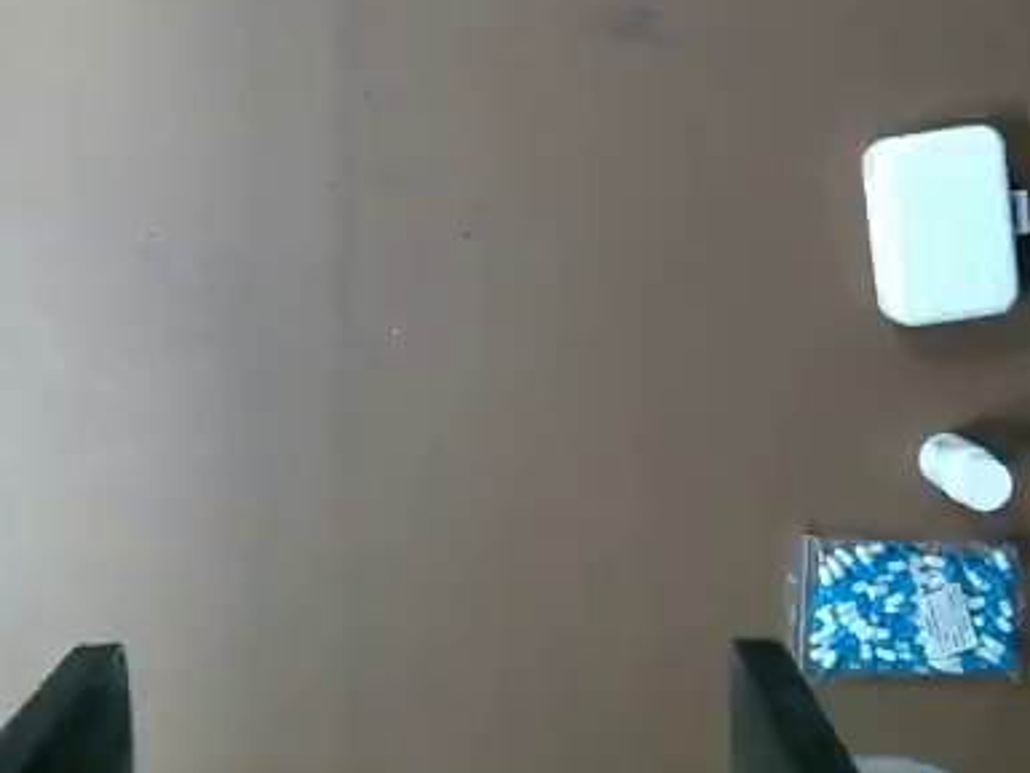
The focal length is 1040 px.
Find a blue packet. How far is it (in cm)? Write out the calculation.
Location: (881, 605)
Endpoints: (795, 607), (1023, 607)
Span in pixels = 1023 - 795 = 228 px
Real span: about 13.8 cm
Depth = focal length * real span / span in pixels = 1040 * 13.8 / 228 = 62.9 cm
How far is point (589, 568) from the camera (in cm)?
63.7
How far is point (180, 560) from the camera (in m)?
0.639
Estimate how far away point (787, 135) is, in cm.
61.1
